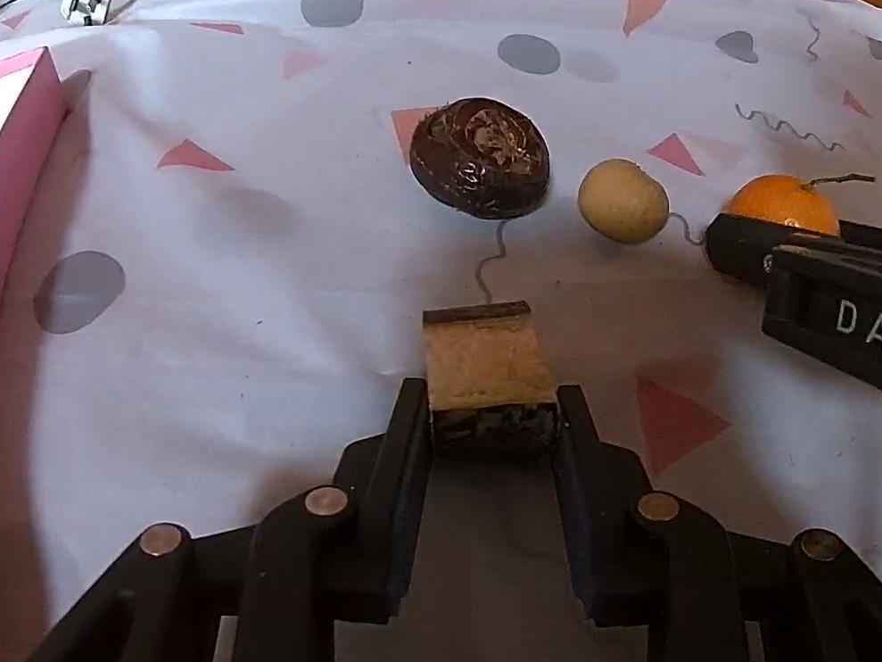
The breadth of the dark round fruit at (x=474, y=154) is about 4.4 centimeters.
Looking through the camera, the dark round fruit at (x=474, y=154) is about 15.8 centimeters away.
